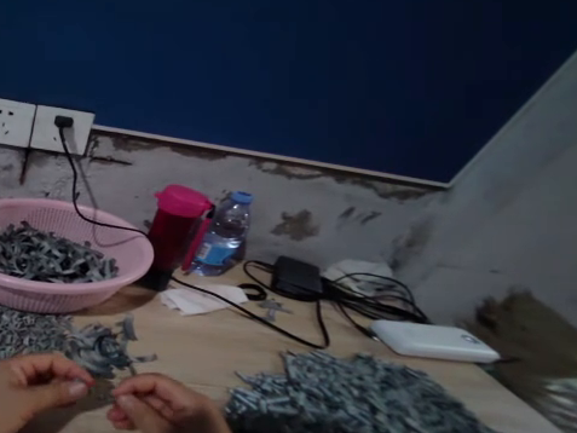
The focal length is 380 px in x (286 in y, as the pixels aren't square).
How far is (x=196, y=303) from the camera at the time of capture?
56.9 centimetres

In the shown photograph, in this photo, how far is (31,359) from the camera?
0.248 m

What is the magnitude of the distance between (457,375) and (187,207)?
1.573 feet

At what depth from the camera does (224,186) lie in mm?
684

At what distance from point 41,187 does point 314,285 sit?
0.515 meters

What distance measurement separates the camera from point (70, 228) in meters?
0.567

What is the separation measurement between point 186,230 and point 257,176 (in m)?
0.177

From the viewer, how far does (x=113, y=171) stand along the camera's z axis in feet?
1.933

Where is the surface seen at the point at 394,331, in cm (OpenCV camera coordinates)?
(13.8, 22.7, 71.3)

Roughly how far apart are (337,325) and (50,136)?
0.594 m

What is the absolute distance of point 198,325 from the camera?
533 mm

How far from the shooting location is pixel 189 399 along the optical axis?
0.931 feet

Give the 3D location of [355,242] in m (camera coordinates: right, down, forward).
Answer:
(0.112, 0.067, 0.894)

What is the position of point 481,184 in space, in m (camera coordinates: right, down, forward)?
(0.266, -0.066, 0.825)

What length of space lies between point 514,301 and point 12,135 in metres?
1.004

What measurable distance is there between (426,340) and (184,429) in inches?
19.84

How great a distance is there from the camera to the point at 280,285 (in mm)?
717

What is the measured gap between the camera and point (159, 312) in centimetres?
51.9
